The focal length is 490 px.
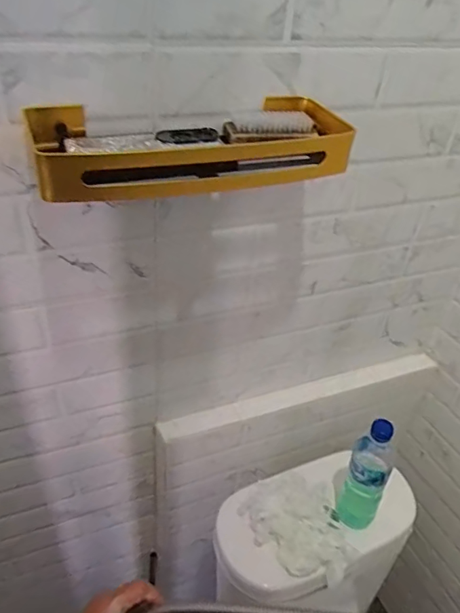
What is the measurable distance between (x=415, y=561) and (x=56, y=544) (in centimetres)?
86.6

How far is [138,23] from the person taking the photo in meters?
0.475

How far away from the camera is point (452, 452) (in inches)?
42.09

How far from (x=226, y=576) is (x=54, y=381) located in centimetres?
43.6

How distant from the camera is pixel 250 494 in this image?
2.829ft

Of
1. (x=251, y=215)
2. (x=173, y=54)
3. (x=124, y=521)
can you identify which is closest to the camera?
(x=173, y=54)

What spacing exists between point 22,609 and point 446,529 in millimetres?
948

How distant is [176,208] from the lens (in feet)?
2.012

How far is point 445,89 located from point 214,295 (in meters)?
0.428

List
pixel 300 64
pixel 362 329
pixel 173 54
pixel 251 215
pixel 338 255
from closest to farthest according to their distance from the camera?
1. pixel 173 54
2. pixel 300 64
3. pixel 251 215
4. pixel 338 255
5. pixel 362 329

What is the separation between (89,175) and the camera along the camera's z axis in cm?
42.6

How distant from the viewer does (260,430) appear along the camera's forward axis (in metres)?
0.925

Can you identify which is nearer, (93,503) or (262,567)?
(262,567)

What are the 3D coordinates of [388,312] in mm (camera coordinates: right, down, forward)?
(298, 12, 925)

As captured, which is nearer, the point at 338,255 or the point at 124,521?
the point at 338,255

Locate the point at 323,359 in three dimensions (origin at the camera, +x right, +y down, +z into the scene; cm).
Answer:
(17.8, 9.9, 92.8)

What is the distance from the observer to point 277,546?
80.0 cm

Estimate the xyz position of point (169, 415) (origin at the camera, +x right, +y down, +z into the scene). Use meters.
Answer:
(-0.106, 0.192, 0.867)

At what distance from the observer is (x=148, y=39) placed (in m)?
0.489

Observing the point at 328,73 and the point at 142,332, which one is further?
the point at 142,332

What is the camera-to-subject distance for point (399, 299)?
3.005 ft

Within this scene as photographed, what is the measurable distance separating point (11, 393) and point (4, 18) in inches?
18.77

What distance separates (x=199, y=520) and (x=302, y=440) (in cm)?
27.9
